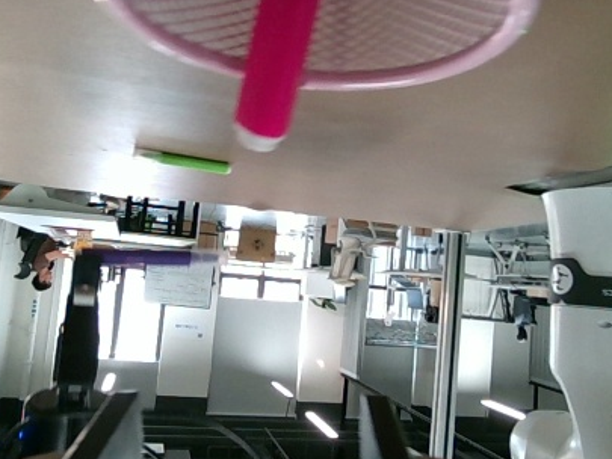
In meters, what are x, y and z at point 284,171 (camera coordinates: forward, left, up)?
(0.789, 0.029, 0.079)

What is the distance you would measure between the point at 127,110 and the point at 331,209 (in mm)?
622

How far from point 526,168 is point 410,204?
34.5 cm

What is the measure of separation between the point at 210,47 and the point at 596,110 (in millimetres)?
365

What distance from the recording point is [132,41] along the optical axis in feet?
1.26

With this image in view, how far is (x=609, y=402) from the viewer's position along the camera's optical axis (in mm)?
640

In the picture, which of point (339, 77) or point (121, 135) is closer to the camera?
point (339, 77)

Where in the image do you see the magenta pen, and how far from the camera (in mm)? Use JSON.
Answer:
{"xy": [287, 14], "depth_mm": 145}

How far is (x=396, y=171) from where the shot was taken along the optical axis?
0.73 metres

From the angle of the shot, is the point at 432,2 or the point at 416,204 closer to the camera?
the point at 432,2

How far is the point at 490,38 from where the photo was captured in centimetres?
14.2

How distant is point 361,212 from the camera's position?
3.686ft

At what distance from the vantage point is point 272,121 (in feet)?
0.53

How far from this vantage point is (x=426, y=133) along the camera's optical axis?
54.7 cm

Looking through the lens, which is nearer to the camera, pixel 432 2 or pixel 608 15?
pixel 432 2

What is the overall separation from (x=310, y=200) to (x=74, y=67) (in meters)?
0.61

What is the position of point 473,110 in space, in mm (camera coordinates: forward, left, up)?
(465, -133, 95)

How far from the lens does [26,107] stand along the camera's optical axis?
57.8cm
